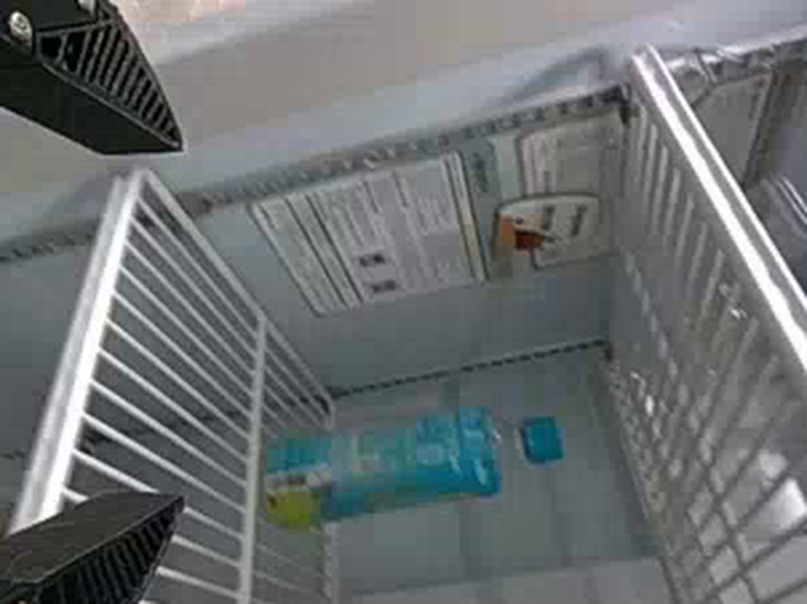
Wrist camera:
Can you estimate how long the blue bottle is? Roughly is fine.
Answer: 159 mm
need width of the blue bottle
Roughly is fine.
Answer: 52 mm
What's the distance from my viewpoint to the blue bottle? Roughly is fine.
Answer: 380 mm
